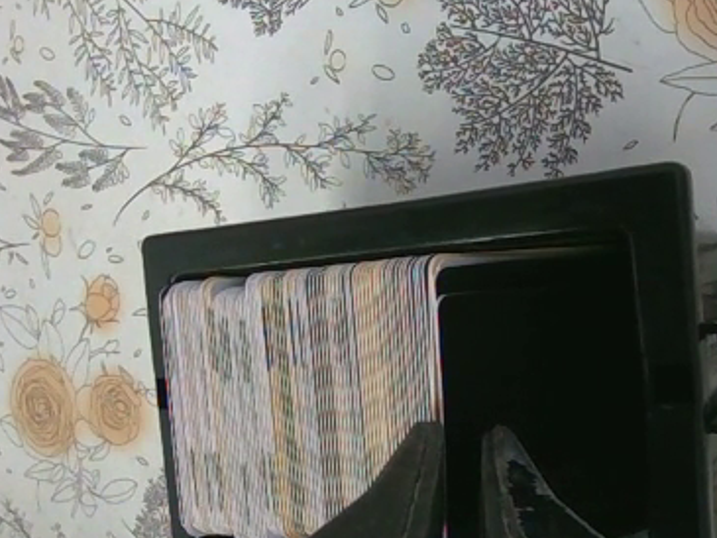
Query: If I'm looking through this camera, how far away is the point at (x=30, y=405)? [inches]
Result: ~13.7 in
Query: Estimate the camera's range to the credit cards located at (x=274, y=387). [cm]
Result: ~16.7 cm
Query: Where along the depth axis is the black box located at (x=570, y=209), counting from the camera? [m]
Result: ~0.145 m
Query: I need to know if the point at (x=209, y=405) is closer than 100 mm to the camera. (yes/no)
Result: No
